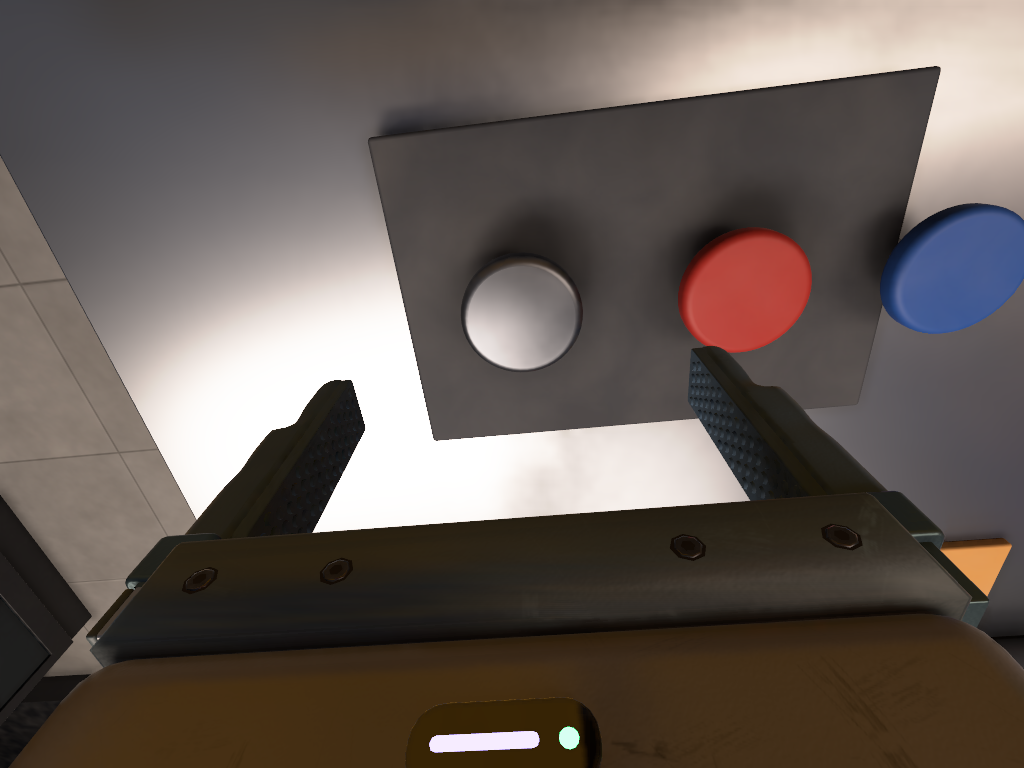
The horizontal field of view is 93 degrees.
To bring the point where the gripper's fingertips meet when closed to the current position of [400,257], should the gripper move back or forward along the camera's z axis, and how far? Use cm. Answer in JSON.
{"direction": "forward", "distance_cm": 7.1}

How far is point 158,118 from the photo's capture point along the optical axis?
0.22 meters

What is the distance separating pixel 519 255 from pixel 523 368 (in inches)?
2.06

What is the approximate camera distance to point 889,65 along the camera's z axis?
0.21 meters

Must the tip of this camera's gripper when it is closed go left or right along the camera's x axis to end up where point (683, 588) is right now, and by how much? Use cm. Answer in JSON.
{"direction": "right", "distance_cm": 1.9}

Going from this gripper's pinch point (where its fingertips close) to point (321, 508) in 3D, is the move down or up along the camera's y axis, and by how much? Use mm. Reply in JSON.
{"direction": "down", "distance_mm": 32}

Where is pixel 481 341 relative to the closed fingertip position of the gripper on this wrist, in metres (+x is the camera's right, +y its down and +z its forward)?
(-0.017, -0.022, 0.061)

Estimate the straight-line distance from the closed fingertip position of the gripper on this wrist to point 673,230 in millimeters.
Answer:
122

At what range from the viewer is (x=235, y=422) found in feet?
0.98

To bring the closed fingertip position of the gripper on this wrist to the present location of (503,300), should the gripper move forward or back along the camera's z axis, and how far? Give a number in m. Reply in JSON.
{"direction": "forward", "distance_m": 0.051}

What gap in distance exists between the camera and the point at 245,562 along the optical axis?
0.244 feet

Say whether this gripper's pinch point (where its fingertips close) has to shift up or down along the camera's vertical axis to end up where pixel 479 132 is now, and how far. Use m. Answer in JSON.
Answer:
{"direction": "up", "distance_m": 0.111}

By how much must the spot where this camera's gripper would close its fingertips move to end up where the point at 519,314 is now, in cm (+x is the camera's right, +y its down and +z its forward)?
(0.0, -3.3, 5.4)

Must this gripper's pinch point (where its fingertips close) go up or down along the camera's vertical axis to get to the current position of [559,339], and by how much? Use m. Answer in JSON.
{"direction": "up", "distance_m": 0.022}

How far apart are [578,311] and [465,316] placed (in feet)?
0.17

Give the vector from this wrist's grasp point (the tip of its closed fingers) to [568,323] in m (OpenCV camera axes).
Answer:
(0.023, -0.029, 0.056)

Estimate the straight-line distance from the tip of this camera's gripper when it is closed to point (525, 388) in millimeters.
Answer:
103

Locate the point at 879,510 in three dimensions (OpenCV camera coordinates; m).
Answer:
(0.053, 0.018, 0.070)

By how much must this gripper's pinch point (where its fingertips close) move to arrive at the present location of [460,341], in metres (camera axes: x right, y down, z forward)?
(-0.030, -0.024, 0.091)

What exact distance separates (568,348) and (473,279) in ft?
0.18
